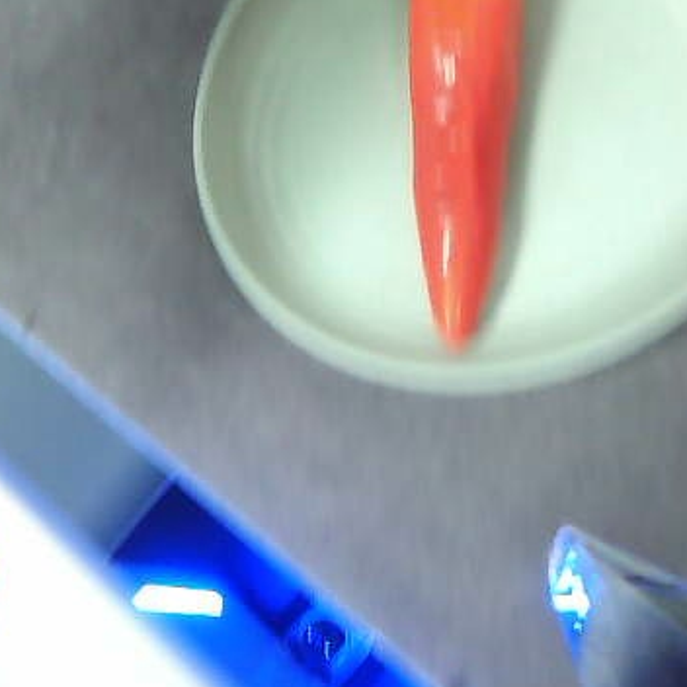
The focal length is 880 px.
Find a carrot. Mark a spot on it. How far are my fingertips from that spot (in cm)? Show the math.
Where the fingertips would meet: at (274, 553), depth ≈ 13.4 cm
Carrot: at (465, 14), depth ≈ 27.9 cm
Ahead = object depth - fingertip depth = 27.9 - 13.4 = 14.5 cm
Right of the fingertips ≈ 6.0 cm
Down from the fingertips ≈ -14.3 cm
Distance = sqrt(ahead^2 + right^2 + down^2) = sqrt(14.5^2 + 6.0^2 + (-14.3)^2) = 21.2 cm
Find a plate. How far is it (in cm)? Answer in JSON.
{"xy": [670, 63], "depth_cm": 29.0}
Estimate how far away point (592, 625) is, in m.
0.09
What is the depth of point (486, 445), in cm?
29.3
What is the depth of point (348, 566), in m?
0.30
